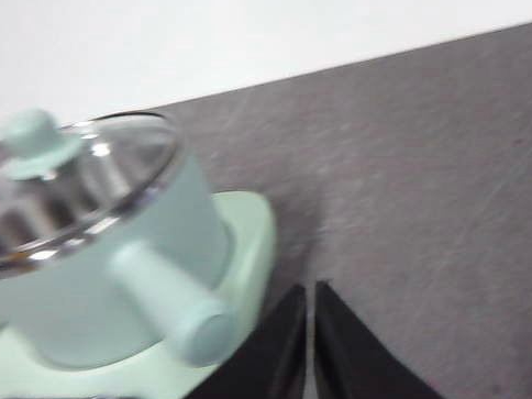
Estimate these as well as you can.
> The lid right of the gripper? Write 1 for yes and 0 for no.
0
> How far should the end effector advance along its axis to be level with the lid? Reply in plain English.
Approx. 17.4 cm.
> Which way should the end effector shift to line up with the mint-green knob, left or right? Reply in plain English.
Going by the photo, left.
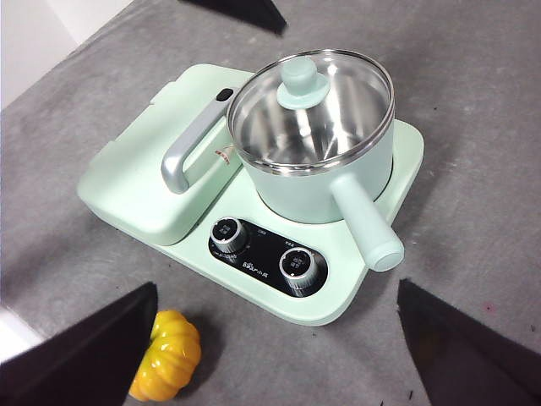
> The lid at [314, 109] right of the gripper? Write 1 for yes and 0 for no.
1
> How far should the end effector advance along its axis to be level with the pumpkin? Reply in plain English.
Approx. 16.9 cm.
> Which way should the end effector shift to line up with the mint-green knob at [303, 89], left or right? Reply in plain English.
Going by the photo, right.
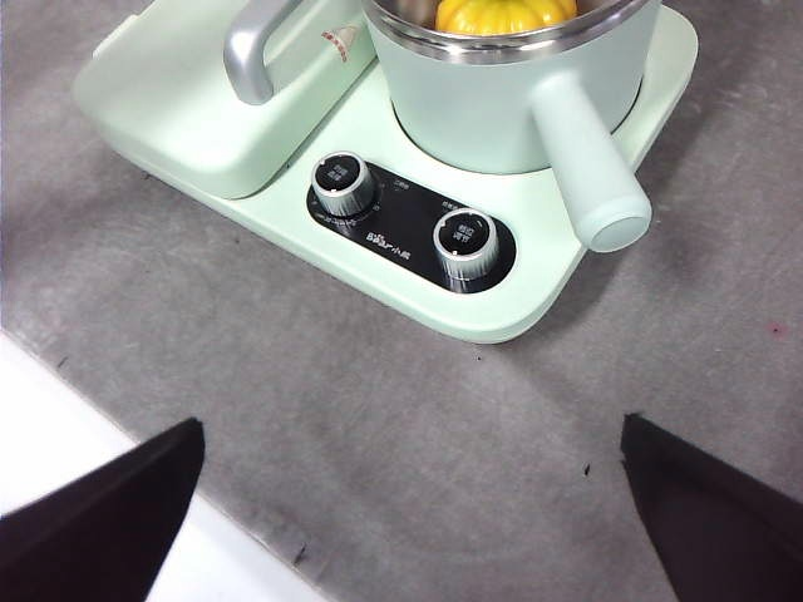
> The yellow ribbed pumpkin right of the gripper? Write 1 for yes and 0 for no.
1
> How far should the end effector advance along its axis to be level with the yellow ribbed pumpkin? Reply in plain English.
Approx. 24.7 cm.
